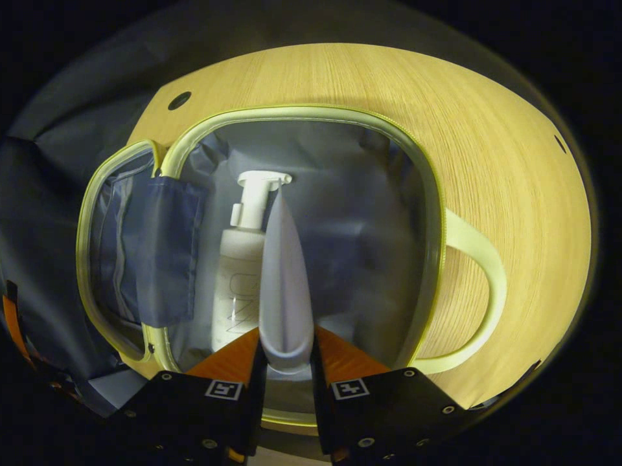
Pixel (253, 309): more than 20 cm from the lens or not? nope
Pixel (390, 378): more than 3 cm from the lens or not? yep
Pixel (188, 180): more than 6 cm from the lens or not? yep
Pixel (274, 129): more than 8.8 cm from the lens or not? yep
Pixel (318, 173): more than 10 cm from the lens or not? yep
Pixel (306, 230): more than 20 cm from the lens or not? nope
